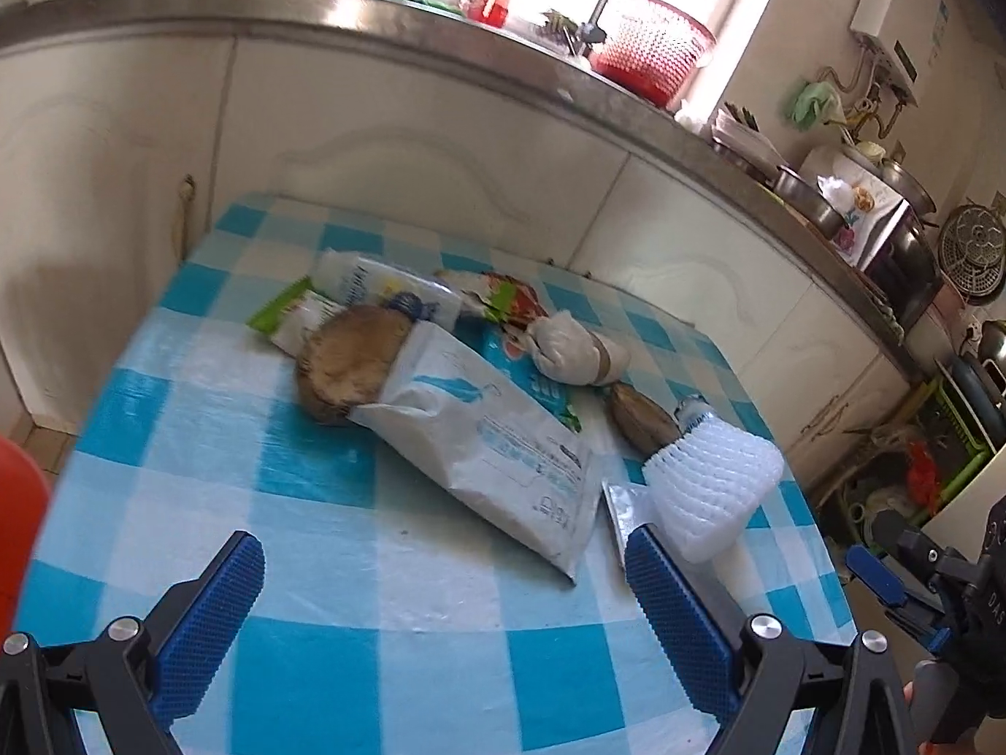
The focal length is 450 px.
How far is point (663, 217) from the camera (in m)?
0.439
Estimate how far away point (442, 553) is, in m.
0.195
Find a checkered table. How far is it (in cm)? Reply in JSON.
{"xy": [421, 661], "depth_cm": 15.6}
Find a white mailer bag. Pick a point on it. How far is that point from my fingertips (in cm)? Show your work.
Where the fingertips would meet: pixel (441, 524), depth ≈ 13.1 cm
White mailer bag: pixel (487, 434), depth ≈ 23.2 cm
Ahead = object depth - fingertip depth = 23.2 - 13.1 = 10.1 cm
Right of the fingertips ≈ 2.3 cm
Down from the fingertips ≈ -2.1 cm
Straight-line distance = sqrt(ahead^2 + right^2 + down^2) = sqrt(10.1^2 + 2.3^2 + (-2.1)^2) = 10.6 cm
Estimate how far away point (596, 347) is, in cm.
29.5
